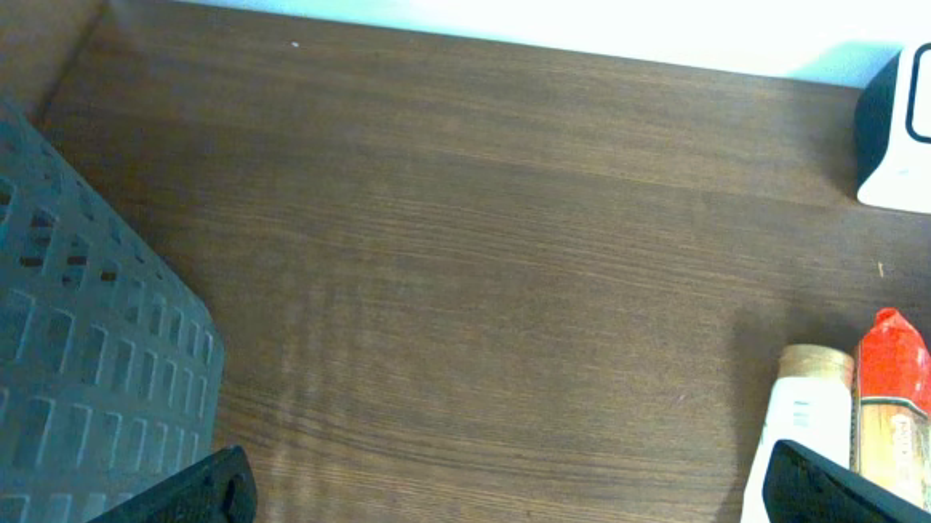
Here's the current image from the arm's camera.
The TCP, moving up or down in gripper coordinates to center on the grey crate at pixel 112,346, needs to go 7.1 centimetres down.
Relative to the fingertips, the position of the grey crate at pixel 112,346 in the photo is higher.
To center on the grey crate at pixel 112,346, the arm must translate left.
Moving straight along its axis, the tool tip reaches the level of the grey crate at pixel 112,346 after 15.3 centimetres.
